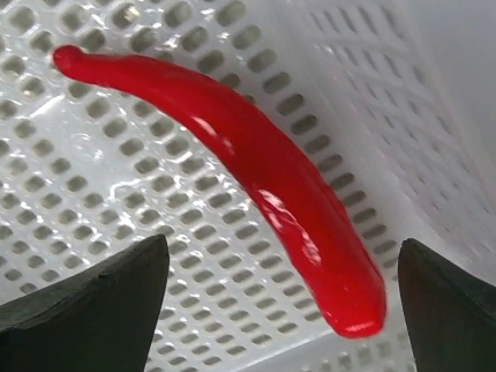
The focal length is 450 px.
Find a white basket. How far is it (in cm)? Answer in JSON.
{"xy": [39, 180], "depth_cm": 19.0}
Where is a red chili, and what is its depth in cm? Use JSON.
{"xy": [308, 218], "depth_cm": 16.0}
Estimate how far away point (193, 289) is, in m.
0.215
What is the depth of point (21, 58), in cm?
16.5
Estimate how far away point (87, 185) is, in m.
0.190
